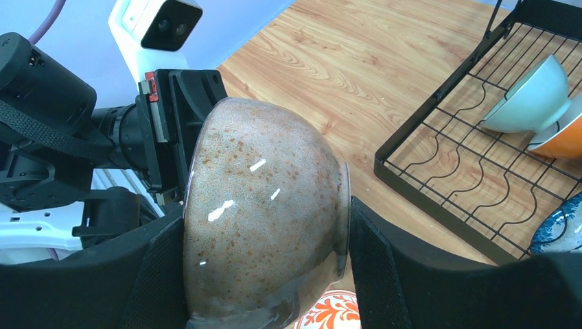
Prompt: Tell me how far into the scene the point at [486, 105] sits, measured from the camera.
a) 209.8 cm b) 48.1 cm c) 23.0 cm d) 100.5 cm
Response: b

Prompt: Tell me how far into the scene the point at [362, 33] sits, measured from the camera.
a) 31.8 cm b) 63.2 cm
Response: b

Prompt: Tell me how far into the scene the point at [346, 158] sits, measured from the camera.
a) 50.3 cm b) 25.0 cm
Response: a

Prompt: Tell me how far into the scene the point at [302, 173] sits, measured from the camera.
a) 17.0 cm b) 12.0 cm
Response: b

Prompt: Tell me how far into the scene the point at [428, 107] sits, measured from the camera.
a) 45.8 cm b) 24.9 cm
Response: a

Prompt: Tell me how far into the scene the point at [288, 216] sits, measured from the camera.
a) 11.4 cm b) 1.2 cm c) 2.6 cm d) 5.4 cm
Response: a

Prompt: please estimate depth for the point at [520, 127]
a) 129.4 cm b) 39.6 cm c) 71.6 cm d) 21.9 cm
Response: b

